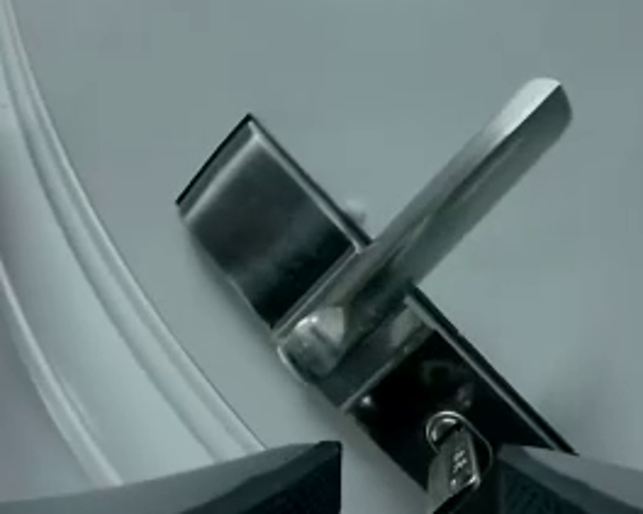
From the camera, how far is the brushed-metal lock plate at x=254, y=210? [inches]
7.8 in
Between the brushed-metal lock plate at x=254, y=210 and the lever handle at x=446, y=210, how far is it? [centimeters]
11.8 cm
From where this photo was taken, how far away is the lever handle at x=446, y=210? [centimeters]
10.5 cm
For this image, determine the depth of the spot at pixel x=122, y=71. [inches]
10.2 in
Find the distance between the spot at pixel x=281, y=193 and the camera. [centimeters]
19.1 cm
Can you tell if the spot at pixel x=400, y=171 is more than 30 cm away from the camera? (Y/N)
N
